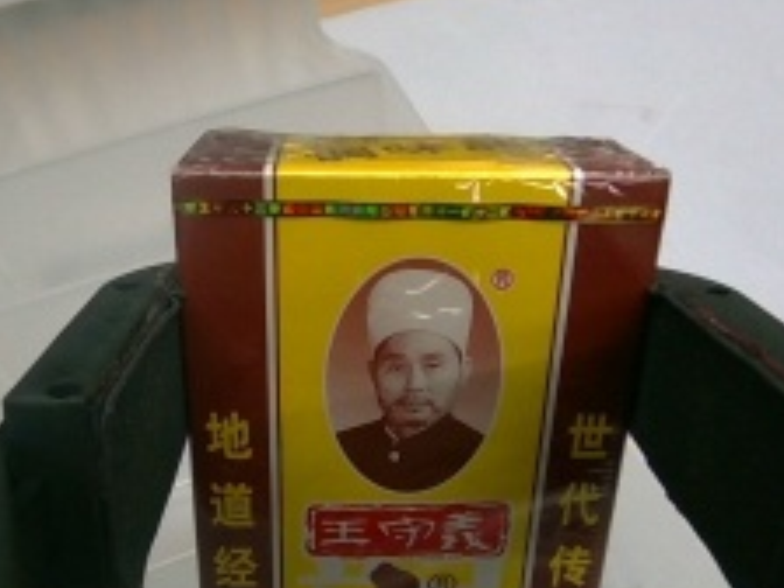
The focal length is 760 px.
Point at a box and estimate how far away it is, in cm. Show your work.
Pixel: (421, 267)
Edge pixels: (190, 413), (624, 413)
Span in pixels = 624 − 190 = 434 px
True span ≈ 5.3 cm
Distance from the camera = focal length × true span / span in pixels = 760 × 5.3 / 434 = 9.3 cm
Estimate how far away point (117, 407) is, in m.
0.070
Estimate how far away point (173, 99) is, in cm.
25.3
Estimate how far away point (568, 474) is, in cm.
9.5
